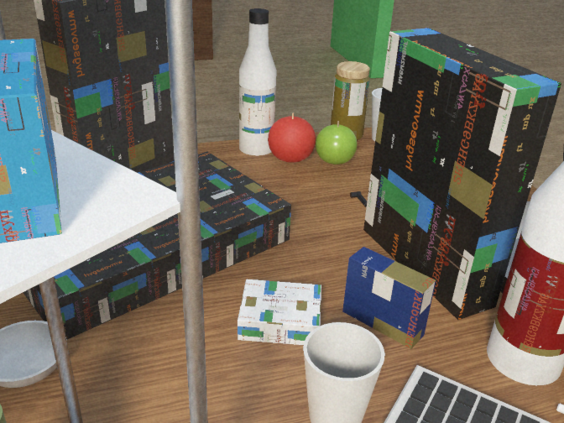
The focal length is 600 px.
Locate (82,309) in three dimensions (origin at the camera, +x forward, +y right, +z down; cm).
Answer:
(62.2, -20.6, 10.1)

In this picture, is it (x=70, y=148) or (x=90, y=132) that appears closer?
(x=70, y=148)

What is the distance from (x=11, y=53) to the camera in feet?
0.877

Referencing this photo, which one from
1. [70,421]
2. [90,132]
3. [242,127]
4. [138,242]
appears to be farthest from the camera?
[242,127]

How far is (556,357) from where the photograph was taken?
1.893 feet

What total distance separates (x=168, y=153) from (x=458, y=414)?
0.595 m

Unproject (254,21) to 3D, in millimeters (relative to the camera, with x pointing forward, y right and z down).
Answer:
(911, -41, -289)

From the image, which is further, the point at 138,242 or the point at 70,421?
the point at 138,242

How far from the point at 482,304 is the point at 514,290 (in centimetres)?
11.5

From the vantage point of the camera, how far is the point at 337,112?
41.21 inches

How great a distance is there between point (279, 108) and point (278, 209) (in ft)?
6.894

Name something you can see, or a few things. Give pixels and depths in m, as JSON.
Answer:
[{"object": "cup", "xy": [345, 361], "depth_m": 0.554}, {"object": "box", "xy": [455, 163], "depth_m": 0.626}]

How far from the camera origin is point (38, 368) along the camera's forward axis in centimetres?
58.7

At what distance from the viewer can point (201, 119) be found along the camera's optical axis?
2656 mm

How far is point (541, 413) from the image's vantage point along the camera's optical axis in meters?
0.566

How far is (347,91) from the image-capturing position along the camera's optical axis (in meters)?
1.019

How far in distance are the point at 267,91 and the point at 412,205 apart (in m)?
0.356

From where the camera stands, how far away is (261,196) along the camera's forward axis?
781 mm
